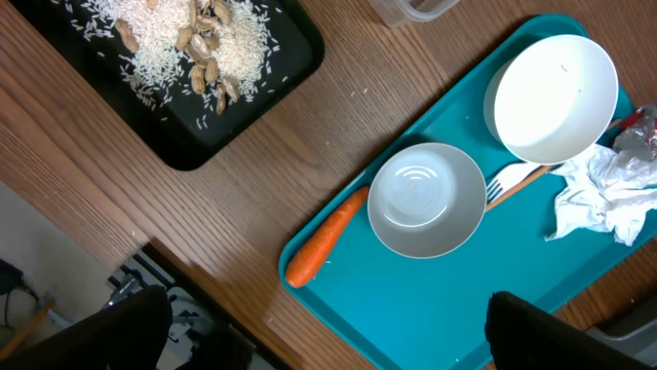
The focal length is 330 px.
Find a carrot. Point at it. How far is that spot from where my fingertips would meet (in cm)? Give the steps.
Where the fingertips would meet: pixel (326, 304), depth ≈ 9.5 cm
Carrot: pixel (304, 266), depth ≈ 36.0 cm
Ahead = object depth - fingertip depth = 36.0 - 9.5 = 26.5 cm
Right of the fingertips ≈ -2.6 cm
Down from the fingertips ≈ 5.3 cm
Total distance = √(ahead² + right² + down²) = √(26.5² + (-2.6)² + 5.3²) = 27.1 cm
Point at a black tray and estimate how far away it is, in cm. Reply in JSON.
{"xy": [186, 144], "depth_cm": 34.4}
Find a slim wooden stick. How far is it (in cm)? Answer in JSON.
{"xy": [514, 190], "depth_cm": 37.7}
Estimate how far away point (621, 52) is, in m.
0.352
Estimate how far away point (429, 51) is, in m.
0.339
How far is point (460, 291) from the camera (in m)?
0.414
